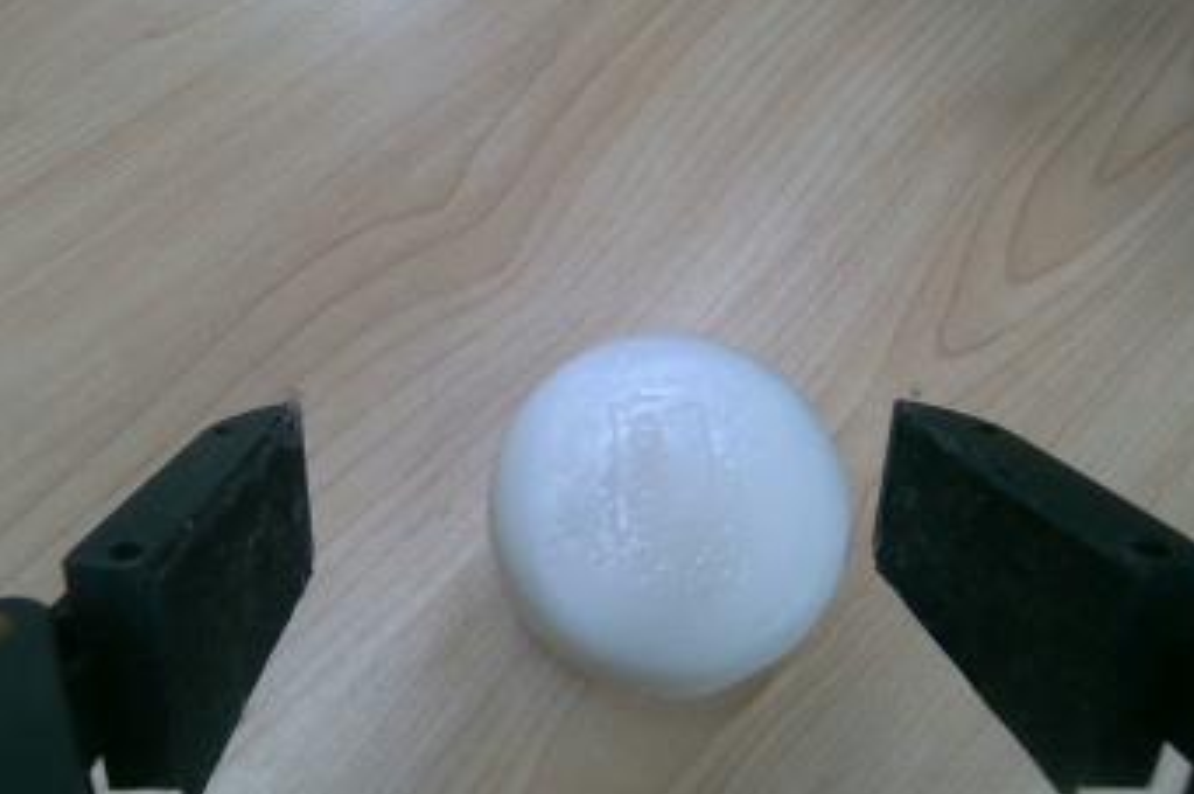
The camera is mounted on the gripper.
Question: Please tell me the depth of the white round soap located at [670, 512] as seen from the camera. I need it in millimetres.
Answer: 129 mm

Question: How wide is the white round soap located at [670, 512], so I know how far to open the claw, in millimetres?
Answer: 61 mm

